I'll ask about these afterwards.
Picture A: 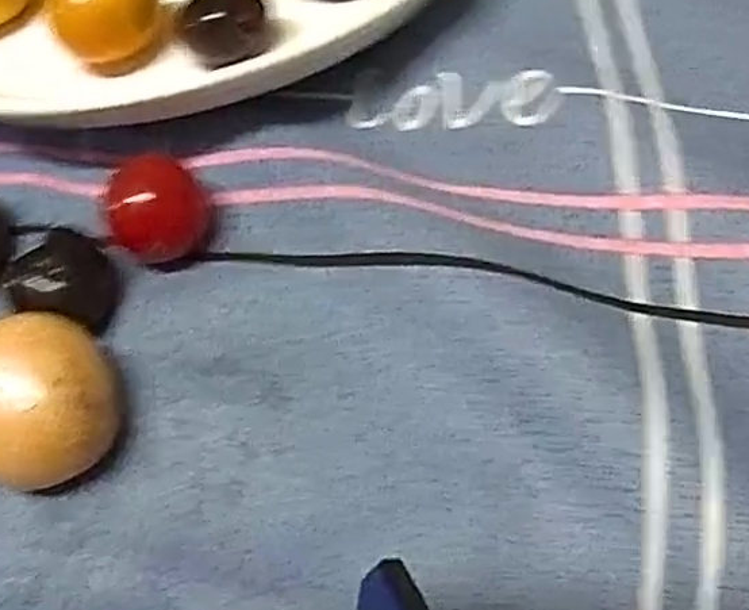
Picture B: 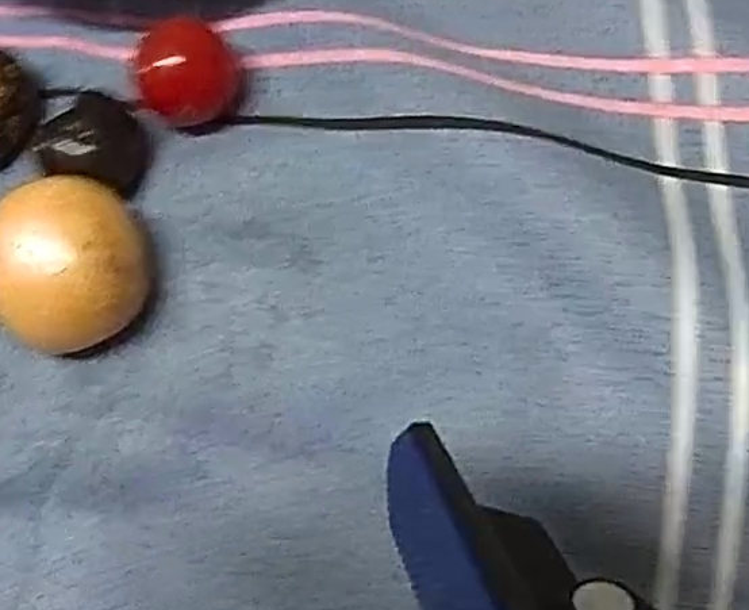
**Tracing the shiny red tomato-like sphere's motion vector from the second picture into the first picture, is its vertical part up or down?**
down

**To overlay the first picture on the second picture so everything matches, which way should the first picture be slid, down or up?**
up

